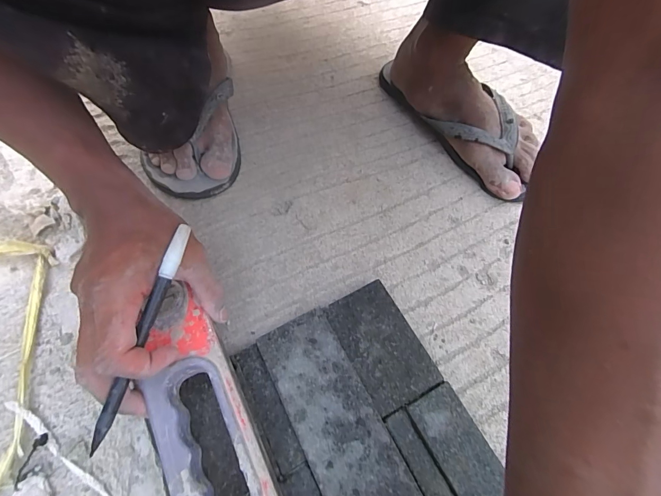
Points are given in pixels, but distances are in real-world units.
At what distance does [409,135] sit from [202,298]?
31.5 centimetres

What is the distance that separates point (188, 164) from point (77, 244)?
0.14 meters

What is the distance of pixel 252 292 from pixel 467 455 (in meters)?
0.21

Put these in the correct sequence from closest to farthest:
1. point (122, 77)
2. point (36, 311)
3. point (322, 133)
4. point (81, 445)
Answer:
point (122, 77) → point (81, 445) → point (36, 311) → point (322, 133)

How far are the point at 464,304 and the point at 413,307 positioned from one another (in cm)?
5.0

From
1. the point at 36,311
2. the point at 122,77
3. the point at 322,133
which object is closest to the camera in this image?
the point at 122,77

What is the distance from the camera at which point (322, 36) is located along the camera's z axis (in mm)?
522

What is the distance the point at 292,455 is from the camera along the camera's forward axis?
256 millimetres

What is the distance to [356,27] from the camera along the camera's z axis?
543mm

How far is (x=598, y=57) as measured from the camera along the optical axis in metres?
0.13

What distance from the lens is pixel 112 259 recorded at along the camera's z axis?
222mm

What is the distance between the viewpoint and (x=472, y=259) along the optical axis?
359 millimetres

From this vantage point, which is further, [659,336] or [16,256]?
[16,256]

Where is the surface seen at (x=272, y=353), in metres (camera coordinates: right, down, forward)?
(-0.046, 0.084, 0.280)

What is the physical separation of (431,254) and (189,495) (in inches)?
10.87

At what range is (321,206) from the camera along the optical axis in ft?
1.24

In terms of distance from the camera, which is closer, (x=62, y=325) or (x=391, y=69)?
(x=62, y=325)

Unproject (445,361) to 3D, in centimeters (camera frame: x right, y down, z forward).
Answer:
(10.1, 9.9, 30.8)

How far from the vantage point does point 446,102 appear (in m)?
0.40

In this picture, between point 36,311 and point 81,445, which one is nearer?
point 81,445

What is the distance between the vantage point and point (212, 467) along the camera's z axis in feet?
0.81

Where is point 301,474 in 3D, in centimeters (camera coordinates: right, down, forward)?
(-2.1, 16.1, 25.1)

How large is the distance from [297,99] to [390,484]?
42.4 cm
